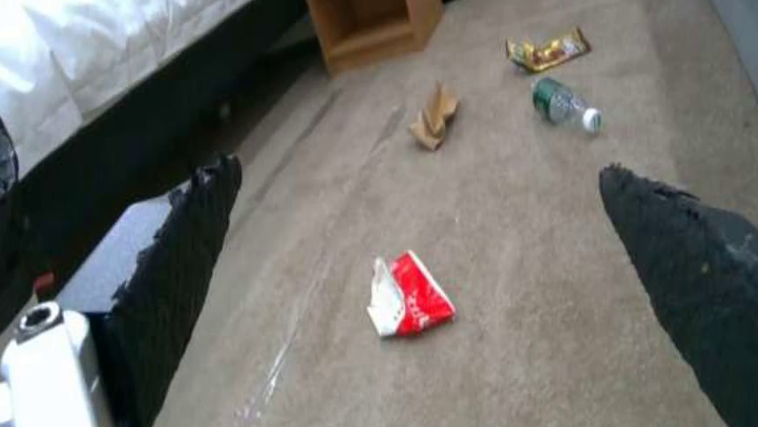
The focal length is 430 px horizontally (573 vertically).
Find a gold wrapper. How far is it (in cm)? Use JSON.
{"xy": [533, 58], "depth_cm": 110.4}
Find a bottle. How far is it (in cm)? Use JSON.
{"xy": [557, 104], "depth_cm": 85.9}
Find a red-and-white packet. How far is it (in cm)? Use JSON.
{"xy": [409, 304], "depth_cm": 66.9}
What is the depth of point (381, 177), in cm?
100.4
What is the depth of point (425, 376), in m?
0.587
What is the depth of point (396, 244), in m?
0.810
